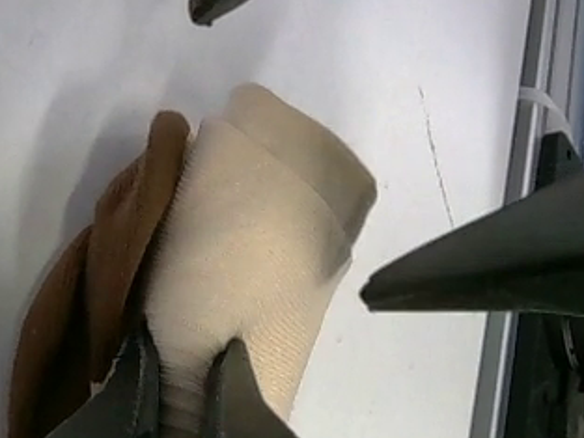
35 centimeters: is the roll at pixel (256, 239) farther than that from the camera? Nope.
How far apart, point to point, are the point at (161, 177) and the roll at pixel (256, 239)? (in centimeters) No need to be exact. The point at (161, 177) and the roll at pixel (256, 239) sit about 2 centimeters from each other.
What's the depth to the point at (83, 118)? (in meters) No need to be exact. The depth of the point at (83, 118) is 0.17 meters.
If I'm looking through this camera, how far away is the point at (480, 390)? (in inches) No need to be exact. Looking through the camera, the point at (480, 390) is about 12 inches away.
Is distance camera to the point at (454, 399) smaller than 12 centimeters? Nope.
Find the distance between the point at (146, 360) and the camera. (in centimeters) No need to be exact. The z-distance from the camera to the point at (146, 360) is 12 centimeters.
